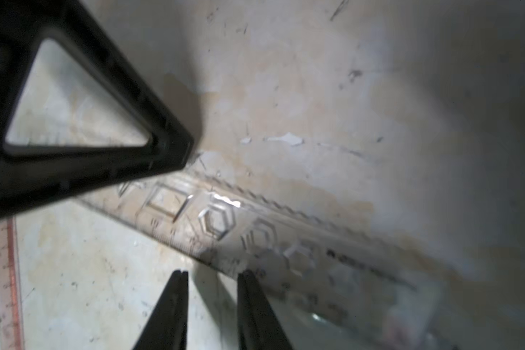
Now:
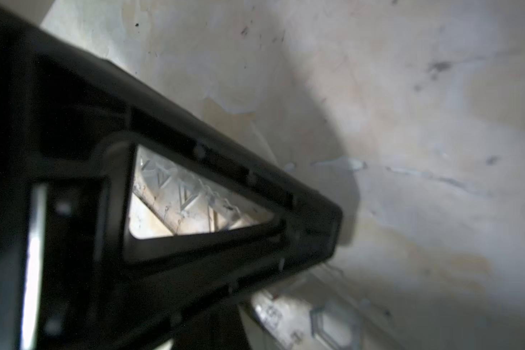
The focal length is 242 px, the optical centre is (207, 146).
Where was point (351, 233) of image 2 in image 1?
[290, 192]
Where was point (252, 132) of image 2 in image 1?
[214, 110]
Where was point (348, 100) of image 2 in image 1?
[295, 91]
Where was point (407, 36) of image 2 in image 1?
[337, 47]
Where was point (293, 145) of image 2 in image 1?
[250, 123]
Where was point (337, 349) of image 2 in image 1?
moved
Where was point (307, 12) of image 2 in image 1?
[267, 12]
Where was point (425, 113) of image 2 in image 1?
[344, 105]
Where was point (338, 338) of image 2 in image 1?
moved
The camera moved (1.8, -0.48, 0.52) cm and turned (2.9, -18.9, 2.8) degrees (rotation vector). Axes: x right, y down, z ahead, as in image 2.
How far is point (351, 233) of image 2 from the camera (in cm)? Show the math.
Same point in image 1: (290, 192)
Lens distortion: small, but non-square pixels can throw off triangulation
Depth: about 6.8 cm
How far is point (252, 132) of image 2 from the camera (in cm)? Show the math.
Same point in image 1: (214, 110)
Lens distortion: small
Corrected for the turn = (214, 110) rotated by (-2.9, 18.9, -2.8) degrees = (296, 118)
Parallax in x = 296 - 252 = 44 px
Pixels from centre = 296 - 207 = 89 px
Depth = (focal length * move right - pixels from centre * move ahead) / parallax = (242 * 1.8 - 89 * 0.52) / 44 = (435.6 - 46.28) / 44 = 389.32 / 44 = 8.8 cm
